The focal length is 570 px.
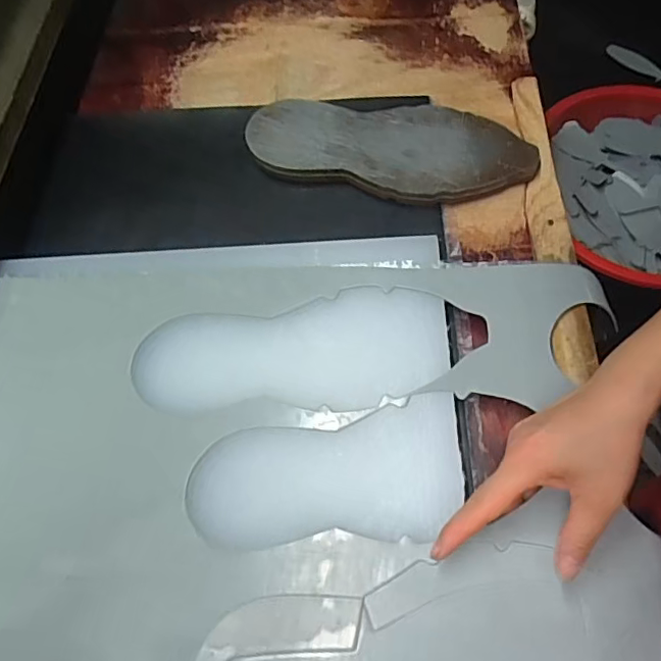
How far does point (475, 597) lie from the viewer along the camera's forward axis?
1.209 ft

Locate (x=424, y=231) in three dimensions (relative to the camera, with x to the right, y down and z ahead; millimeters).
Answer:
(84, -88, 482)

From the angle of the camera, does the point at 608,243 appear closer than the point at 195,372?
No

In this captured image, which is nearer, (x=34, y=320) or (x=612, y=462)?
(x=612, y=462)

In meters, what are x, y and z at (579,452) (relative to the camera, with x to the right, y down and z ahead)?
(0.147, 0.070, 0.323)

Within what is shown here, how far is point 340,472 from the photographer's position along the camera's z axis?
1.347 ft

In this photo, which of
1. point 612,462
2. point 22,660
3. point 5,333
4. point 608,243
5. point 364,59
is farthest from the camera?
point 608,243

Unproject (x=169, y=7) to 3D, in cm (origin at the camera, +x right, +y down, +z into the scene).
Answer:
(-19.0, -39.1, 68.0)

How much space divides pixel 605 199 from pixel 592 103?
0.718ft

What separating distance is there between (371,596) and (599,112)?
892 mm

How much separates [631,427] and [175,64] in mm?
580

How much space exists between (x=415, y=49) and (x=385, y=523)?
492mm

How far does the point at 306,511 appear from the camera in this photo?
1.327ft

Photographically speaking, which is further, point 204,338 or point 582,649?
point 204,338

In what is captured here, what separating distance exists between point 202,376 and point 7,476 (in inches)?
5.57

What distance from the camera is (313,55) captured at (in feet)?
1.996

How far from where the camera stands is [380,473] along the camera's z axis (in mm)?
408

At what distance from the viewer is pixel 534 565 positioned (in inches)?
14.50

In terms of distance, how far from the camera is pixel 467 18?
60.0 cm

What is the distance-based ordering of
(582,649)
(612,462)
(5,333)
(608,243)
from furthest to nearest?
(608,243), (5,333), (582,649), (612,462)

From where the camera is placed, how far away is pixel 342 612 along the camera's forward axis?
37.7 centimetres

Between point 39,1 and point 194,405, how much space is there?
1.383ft

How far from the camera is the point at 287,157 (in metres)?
0.521
